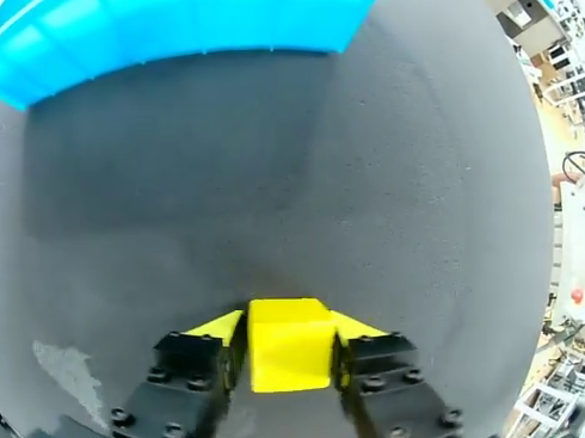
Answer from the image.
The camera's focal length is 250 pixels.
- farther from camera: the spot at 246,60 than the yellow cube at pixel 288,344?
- yep
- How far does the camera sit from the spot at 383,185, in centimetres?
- 11.9 cm
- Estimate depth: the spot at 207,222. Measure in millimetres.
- 105 mm
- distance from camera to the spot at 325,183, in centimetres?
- 11.4 cm
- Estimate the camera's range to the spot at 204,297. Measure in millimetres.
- 104 mm
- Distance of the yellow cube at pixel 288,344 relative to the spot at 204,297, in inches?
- 1.8 in
